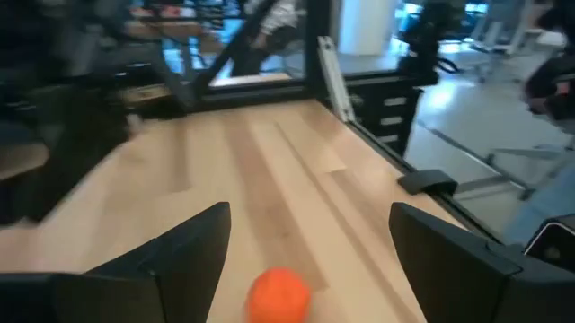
farther of the point at (253, 199) and the point at (277, 258) = the point at (253, 199)
the point at (524, 188) camera distance = 62.3 in
larger camera distance the point at (293, 13) or the point at (260, 271) = the point at (293, 13)
lens-to-point at (356, 247) distance = 9.5 in
the point at (168, 135) camera depth = 16.6 in
